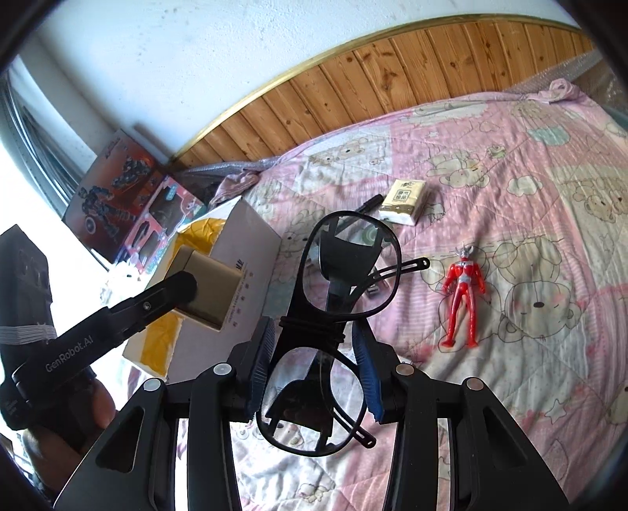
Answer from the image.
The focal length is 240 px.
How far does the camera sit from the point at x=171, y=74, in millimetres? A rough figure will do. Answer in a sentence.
The image puts the point at x=171, y=74 at a depth of 486 mm.
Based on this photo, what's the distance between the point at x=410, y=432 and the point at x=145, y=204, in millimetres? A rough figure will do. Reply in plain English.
Straight-line distance, the point at x=410, y=432 to the point at x=145, y=204: 1005 mm.
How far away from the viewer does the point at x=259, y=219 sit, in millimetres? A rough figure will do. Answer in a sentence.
The z-distance from the camera to the point at x=259, y=219 is 406 mm.
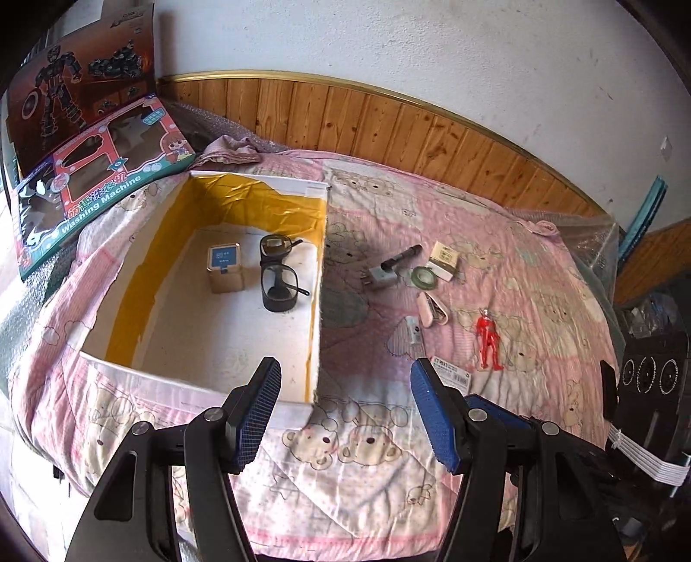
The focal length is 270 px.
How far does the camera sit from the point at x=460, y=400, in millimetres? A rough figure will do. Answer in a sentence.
The image puts the point at x=460, y=400 at a depth of 85 mm.
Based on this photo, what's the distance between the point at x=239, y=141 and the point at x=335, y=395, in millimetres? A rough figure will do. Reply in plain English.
Straight-line distance, the point at x=239, y=141 to the point at x=335, y=395: 674 mm.
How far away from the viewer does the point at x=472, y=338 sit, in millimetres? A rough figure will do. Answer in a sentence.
The z-distance from the camera to the point at x=472, y=338 is 398 mm.
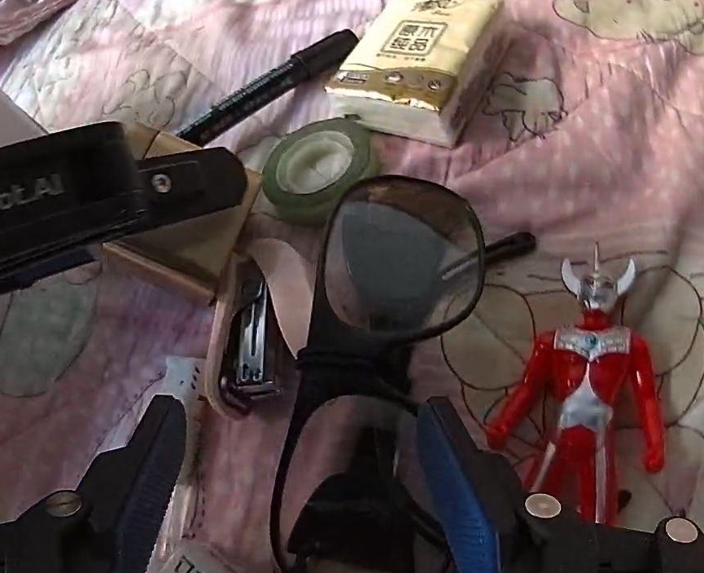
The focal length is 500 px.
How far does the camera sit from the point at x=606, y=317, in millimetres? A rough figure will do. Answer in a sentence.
The image puts the point at x=606, y=317 at a depth of 132 mm.
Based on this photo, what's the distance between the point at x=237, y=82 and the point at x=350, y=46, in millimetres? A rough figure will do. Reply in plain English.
Straight-line distance, the point at x=237, y=82 to the point at x=350, y=46: 67 mm.
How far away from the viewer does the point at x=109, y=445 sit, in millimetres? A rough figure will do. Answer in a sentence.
The z-distance from the camera to the point at x=109, y=445 is 179 mm.
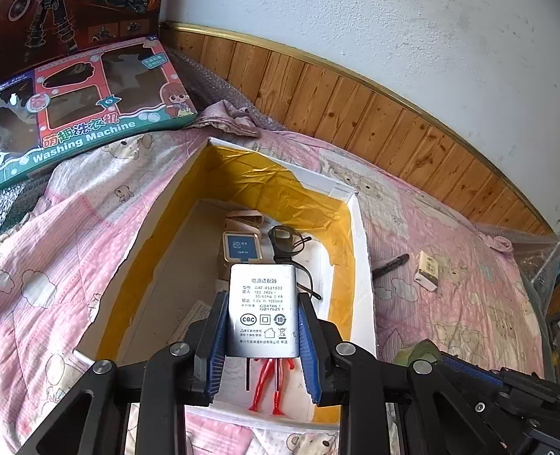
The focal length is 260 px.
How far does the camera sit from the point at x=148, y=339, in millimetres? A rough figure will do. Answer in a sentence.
The image puts the point at x=148, y=339 at a depth of 244 mm.
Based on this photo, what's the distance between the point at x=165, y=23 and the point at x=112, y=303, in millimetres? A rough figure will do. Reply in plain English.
Straight-line distance, the point at x=165, y=23 to the point at x=112, y=303: 736 mm.
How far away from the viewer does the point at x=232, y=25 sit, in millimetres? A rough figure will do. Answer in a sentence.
The z-distance from the camera to the point at x=232, y=25 is 507 mm.
